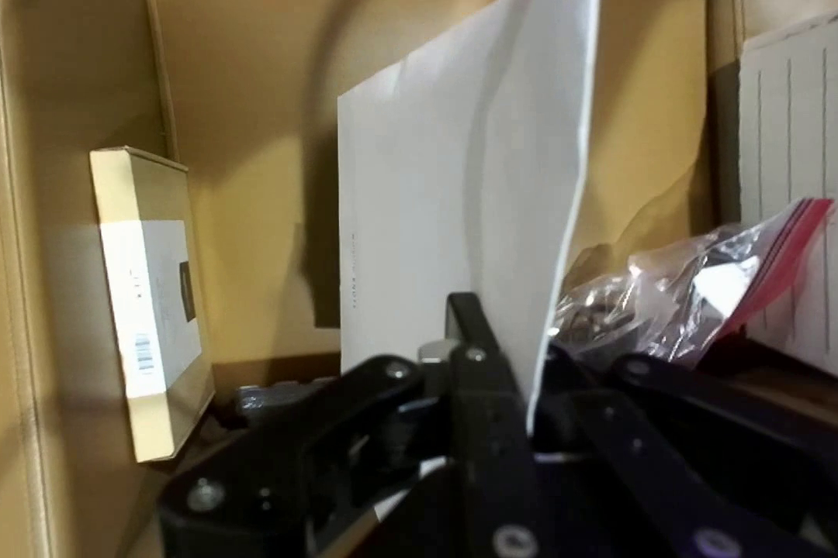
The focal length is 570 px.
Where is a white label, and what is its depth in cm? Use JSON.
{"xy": [162, 302], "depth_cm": 42.9}
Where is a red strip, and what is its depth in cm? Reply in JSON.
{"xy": [780, 263], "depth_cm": 48.6}
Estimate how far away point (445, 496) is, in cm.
8.8
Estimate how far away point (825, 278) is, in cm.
48.8
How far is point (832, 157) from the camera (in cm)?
46.4
